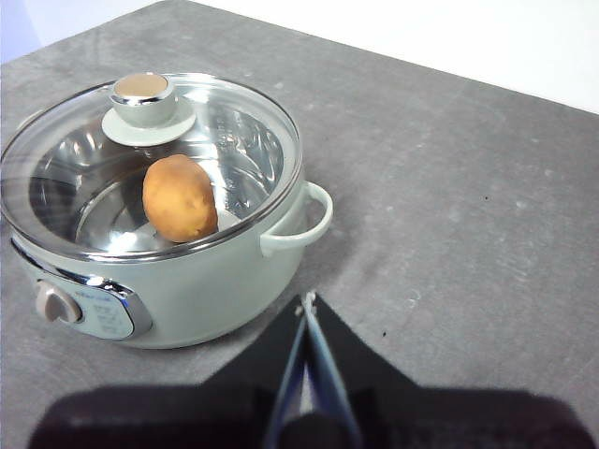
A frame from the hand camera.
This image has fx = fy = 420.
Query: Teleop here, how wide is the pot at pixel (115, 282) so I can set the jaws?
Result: 220 millimeters.
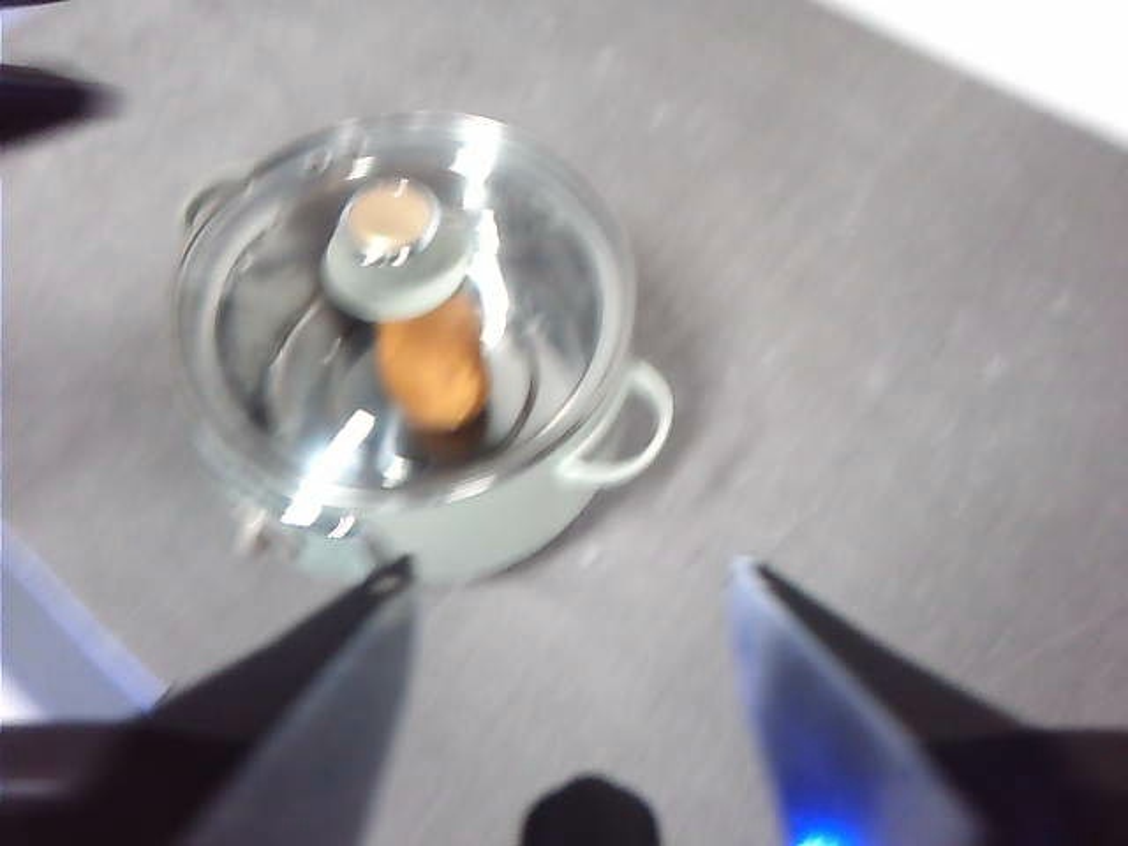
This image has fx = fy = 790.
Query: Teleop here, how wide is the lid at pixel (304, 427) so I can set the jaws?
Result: 236 millimeters.
